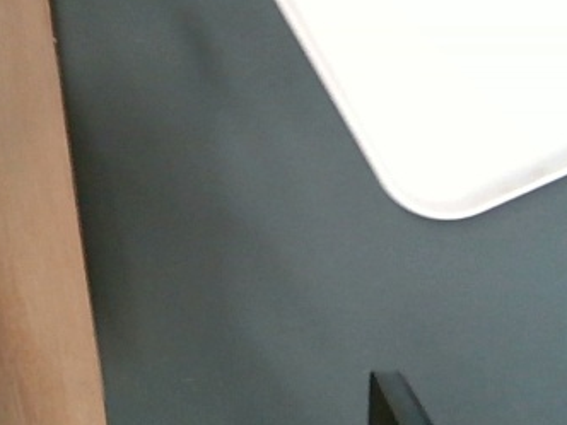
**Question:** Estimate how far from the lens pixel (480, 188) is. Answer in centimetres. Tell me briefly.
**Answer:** Pixel (480, 188) appears at a camera distance of 34.5 centimeters.

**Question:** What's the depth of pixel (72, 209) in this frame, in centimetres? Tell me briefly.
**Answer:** Pixel (72, 209) has a depth from the camera of 21.9 centimeters.

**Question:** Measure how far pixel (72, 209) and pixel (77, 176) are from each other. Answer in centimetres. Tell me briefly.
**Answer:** The 3D distance between pixel (72, 209) and pixel (77, 176) comes to 19.6 centimeters.

